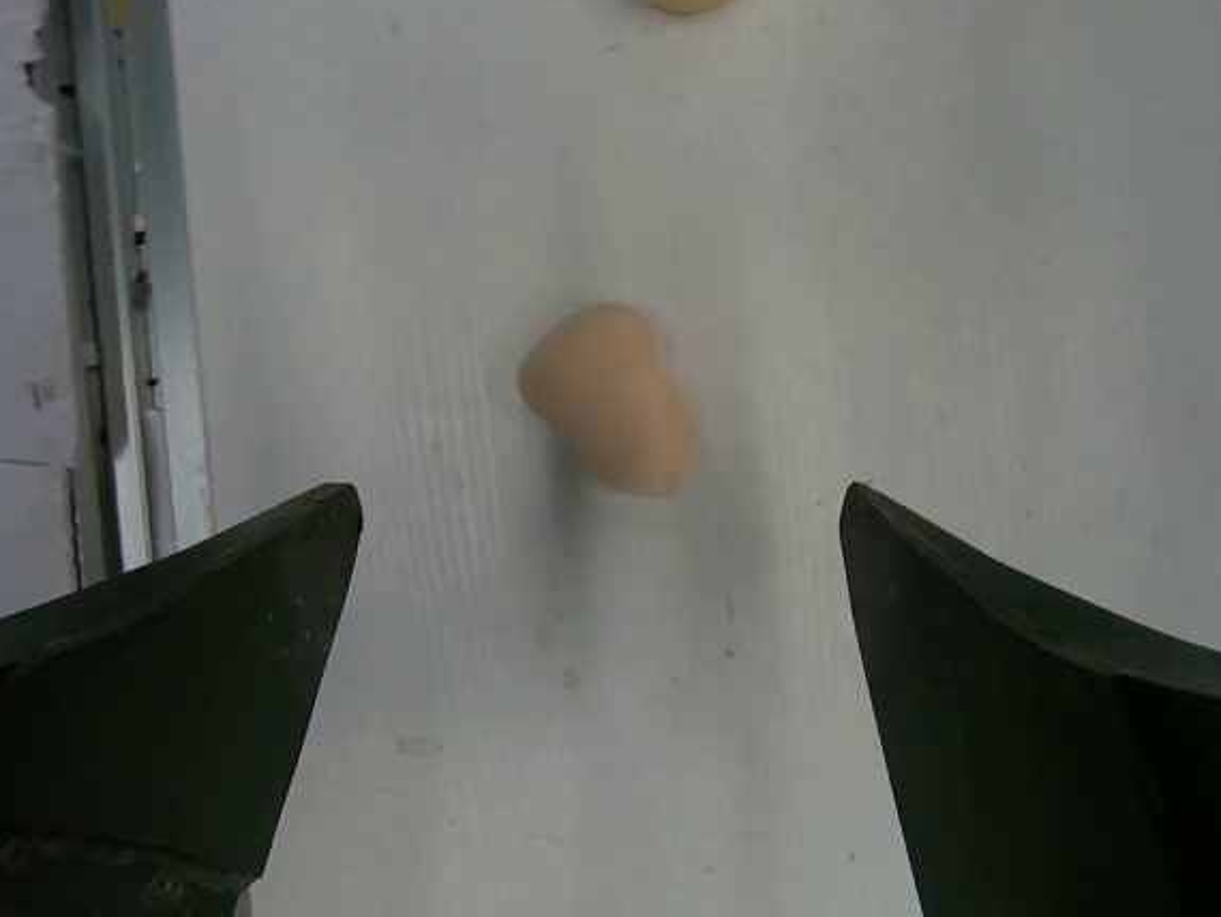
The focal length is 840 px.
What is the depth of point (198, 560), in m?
0.104
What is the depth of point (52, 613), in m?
0.088
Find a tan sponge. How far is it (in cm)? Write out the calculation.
Pixel: (613, 401)
Edges: (561, 322), (674, 491)
Apparent size = √((674 − 561)² + (491 − 322)²) = 203 px
Actual size ≈ 5.6 cm
Distance = focal length × actual size ÷ apparent size = 840 × 5.6 ÷ 203 = 23.2 cm
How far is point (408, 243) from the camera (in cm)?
25.2
